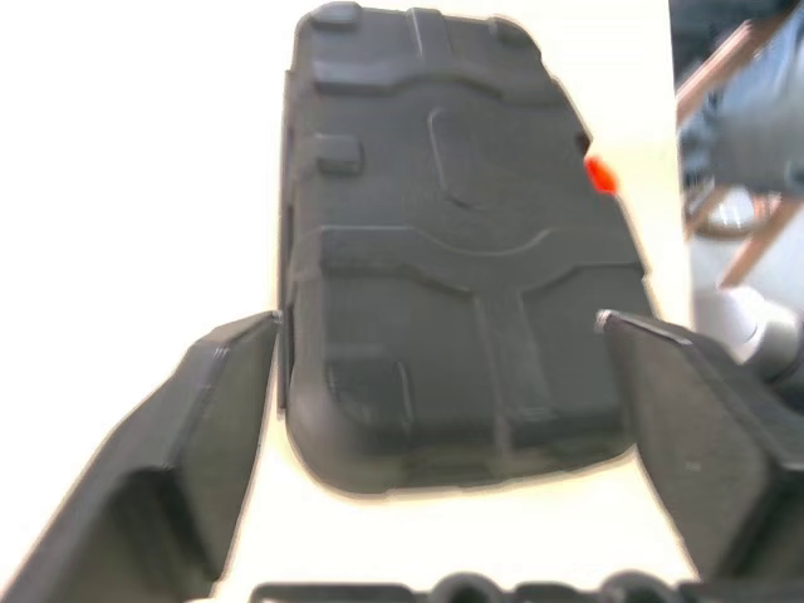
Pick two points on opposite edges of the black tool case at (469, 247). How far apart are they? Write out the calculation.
Actual size ~ 13.9 cm
Endpoints: (282, 247), (633, 247)
Apparent size = 633 - 282 = 351 px
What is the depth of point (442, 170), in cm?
20.1
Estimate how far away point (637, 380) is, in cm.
8.7
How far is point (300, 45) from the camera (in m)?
0.241
